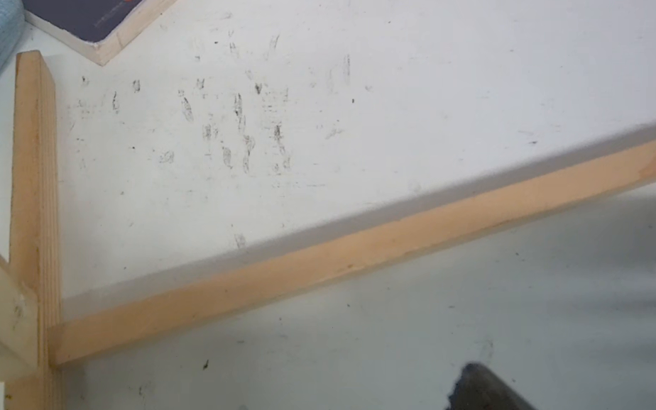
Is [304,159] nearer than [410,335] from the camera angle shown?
No

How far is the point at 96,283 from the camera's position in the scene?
179 mm

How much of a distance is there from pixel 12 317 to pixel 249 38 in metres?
0.174

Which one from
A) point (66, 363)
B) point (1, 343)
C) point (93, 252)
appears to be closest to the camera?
point (1, 343)

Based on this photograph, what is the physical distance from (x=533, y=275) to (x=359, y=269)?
0.208 feet

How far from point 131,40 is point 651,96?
9.87 inches

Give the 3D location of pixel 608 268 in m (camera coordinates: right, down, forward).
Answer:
(0.096, 0.018, 0.205)

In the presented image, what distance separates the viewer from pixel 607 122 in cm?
23.9

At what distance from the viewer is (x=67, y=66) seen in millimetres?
229

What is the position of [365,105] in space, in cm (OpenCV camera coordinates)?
(1.6, -4.5, 23.3)

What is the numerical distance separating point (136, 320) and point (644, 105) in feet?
0.763

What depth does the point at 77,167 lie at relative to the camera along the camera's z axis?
202 mm

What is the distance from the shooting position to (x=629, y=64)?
0.841 feet

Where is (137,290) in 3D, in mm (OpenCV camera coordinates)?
(-74, 31, 180)

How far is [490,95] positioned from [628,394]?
11.7cm

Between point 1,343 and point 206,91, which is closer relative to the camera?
point 1,343

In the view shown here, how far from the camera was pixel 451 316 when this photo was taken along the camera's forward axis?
19.0cm

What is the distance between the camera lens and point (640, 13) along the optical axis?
275 millimetres

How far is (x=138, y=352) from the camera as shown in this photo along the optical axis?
170mm

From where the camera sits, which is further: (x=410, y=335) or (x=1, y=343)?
(x=410, y=335)

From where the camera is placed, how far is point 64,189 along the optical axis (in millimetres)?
196

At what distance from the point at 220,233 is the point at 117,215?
45 mm

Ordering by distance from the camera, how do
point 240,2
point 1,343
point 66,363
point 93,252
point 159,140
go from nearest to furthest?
point 1,343 < point 66,363 < point 93,252 < point 159,140 < point 240,2
